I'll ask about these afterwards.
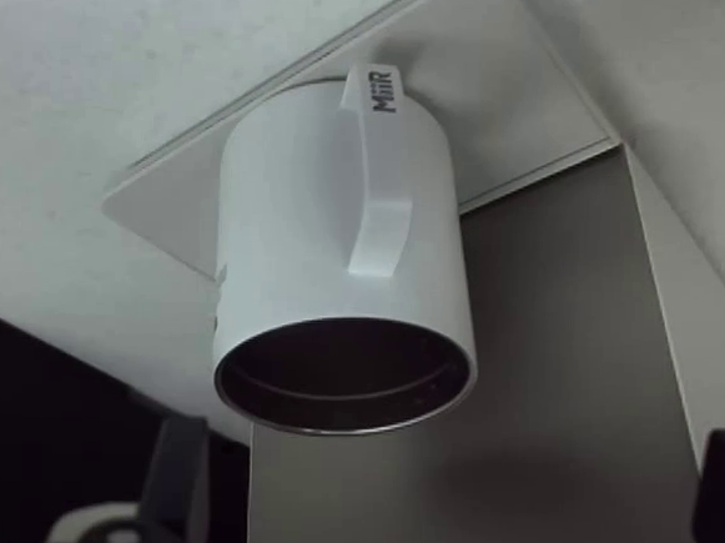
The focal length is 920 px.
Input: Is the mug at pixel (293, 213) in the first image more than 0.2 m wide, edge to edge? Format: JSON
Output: {"estimate": false}
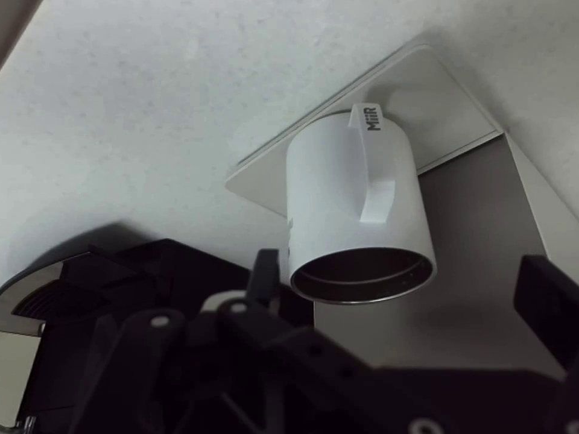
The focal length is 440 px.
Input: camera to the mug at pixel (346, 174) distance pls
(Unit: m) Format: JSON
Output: {"estimate_m": 0.238}
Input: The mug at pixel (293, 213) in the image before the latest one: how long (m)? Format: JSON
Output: {"estimate_m": 0.122}
